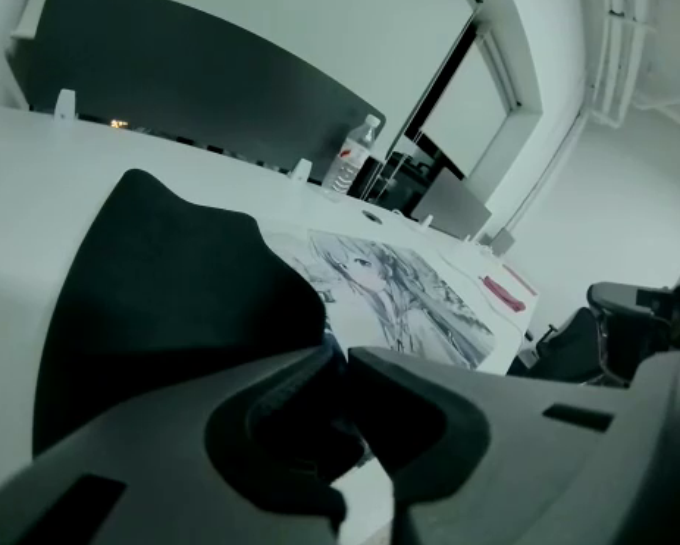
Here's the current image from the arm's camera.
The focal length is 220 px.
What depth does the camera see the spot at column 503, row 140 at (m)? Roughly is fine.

1.15 metres

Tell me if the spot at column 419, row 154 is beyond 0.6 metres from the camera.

Yes

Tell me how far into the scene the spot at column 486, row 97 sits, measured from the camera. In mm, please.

893 millimetres

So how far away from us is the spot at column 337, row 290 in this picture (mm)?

273 millimetres

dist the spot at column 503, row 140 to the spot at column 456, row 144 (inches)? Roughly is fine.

19 inches

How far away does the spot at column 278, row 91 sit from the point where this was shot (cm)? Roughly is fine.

35 centimetres

